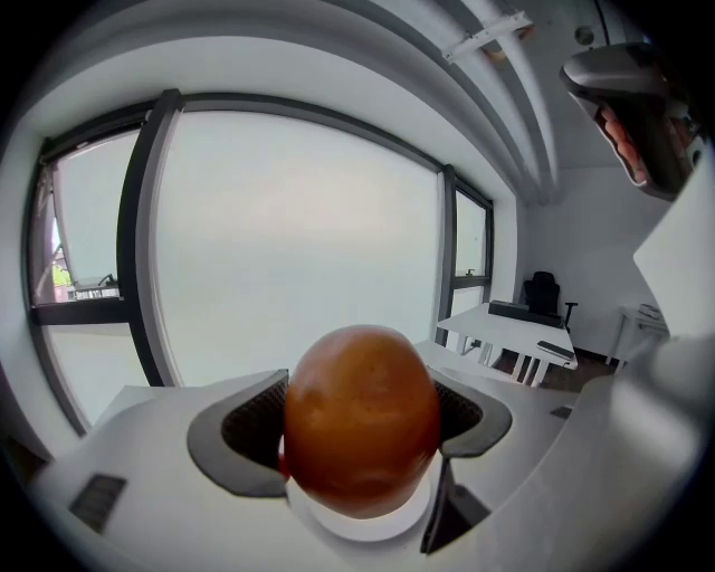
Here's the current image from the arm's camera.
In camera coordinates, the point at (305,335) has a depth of 739 mm.
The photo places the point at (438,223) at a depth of 1091 mm.
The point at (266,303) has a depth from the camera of 634 mm.
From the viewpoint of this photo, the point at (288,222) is 632 mm away.
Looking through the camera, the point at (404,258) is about 978 mm away.
